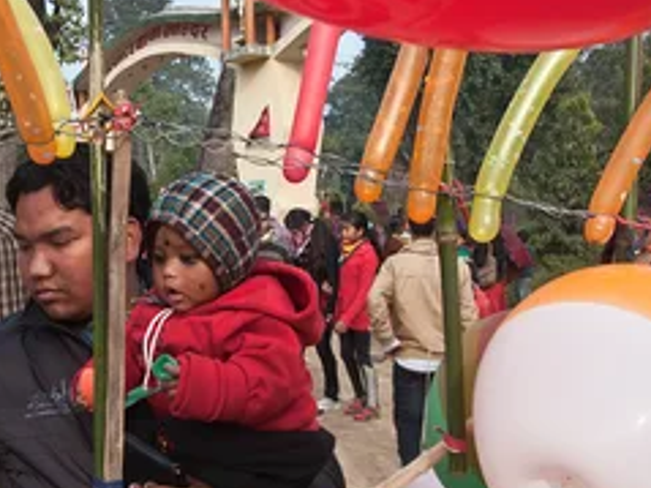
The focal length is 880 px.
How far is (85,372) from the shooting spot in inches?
51.8

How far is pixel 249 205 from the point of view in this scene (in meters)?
1.80

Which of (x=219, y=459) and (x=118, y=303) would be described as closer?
(x=118, y=303)

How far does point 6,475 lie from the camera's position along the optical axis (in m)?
1.46

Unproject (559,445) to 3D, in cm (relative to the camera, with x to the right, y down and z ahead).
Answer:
(28, 24, 114)

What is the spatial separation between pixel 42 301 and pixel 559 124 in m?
13.9

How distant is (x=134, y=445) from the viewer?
57.7 inches

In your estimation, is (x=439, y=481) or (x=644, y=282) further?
(x=439, y=481)

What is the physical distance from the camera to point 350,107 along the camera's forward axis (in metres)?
47.8

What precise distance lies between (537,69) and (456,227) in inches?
12.4

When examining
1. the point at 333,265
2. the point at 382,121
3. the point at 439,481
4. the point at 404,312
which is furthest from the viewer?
the point at 333,265

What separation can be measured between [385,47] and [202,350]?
557 inches

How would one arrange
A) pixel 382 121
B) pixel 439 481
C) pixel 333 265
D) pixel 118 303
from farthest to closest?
pixel 333 265 → pixel 439 481 → pixel 382 121 → pixel 118 303

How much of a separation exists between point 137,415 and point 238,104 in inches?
515

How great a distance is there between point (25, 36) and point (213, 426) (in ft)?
2.48

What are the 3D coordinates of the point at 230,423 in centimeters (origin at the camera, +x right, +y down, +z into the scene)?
(-17, 31, 154)

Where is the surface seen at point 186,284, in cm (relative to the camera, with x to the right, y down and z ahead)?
(-28, 8, 173)

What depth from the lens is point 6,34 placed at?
100 cm

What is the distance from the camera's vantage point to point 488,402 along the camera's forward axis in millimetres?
1223

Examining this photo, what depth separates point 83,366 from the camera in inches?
57.6

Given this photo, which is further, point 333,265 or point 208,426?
point 333,265

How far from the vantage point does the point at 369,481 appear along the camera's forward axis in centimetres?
563

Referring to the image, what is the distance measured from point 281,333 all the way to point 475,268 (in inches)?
172
